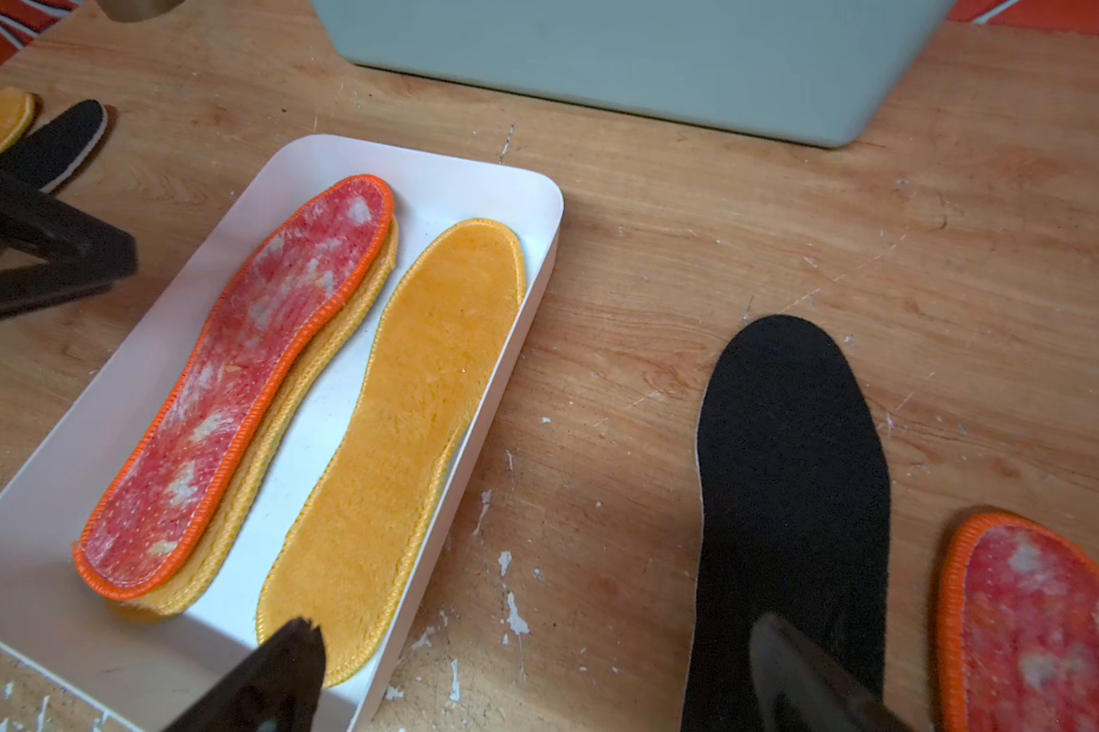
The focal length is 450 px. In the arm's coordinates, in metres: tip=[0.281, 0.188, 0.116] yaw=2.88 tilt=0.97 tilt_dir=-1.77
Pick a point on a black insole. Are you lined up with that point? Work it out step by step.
Black insole: at (791, 447)
Spot straight below the gripper: (557, 645)
Gap right in the picture ≈ 0.111 m
Gap up in the picture ≈ 0.076 m
Picture right, in the arm's axes = (cos(yaw), sin(yaw)) = (cos(2.88), sin(2.88)) = (-0.966, 0.259)
Picture up, in the arm's axes = (-sin(yaw), cos(yaw)) = (-0.259, -0.966)
Move = gap right · picture right + gap up · picture up = 0.111 · (-0.966, 0.259) + 0.076 · (-0.259, -0.966) = (-0.127, -0.045) m
New position = tip + move = (0.281, 0.188) + (-0.127, -0.045) = (0.154, 0.143) m
Distance to move = √((-0.127)² + (-0.045)²) = 0.135 m
Lined up (within 0.02 m)? 0.135 ≥ 0.02, so no
